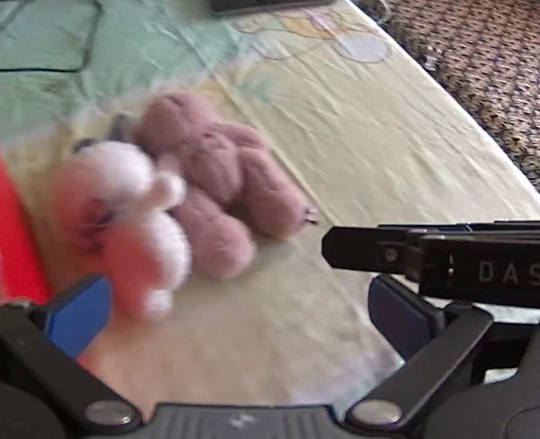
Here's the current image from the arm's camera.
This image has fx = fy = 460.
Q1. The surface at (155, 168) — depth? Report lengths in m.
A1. 0.326 metres

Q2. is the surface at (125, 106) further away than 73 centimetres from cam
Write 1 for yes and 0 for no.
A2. 0

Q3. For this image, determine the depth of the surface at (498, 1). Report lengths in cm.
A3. 82.7 centimetres

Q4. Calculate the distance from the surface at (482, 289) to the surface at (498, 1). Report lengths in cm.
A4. 95.6 centimetres

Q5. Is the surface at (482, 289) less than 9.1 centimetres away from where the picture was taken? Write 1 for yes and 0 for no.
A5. 0

